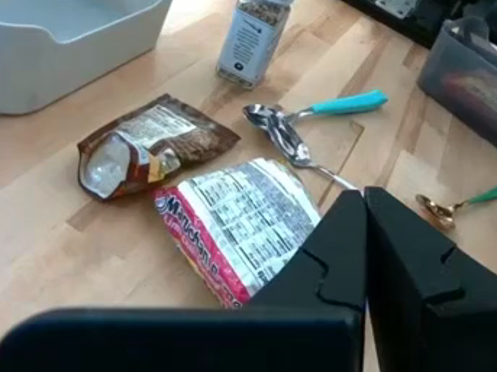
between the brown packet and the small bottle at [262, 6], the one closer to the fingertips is the brown packet.
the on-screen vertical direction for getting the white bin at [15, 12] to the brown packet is down
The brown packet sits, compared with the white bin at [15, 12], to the right in the photo.
